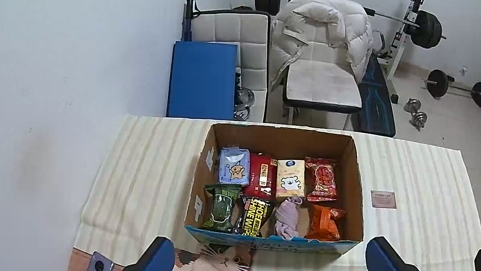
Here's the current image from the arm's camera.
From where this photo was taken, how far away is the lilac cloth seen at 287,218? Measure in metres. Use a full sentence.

From the viewpoint of this photo, the lilac cloth seen at 287,218 is 0.511 m away.

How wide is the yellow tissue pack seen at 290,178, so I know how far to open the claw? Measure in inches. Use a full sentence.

The yellow tissue pack seen at 290,178 has a width of 2.5 in.

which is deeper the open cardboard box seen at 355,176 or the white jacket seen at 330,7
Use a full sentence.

Ranking the open cardboard box seen at 355,176 and the white jacket seen at 330,7 by depth, the farther comes out as the white jacket.

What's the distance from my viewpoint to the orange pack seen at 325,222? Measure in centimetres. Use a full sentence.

The range from the camera to the orange pack seen at 325,222 is 49.8 cm.

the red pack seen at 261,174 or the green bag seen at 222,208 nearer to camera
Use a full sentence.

Weighing the red pack seen at 261,174 against the green bag seen at 222,208 for camera distance, the nearer is the green bag.

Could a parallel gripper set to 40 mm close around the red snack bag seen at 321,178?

No.

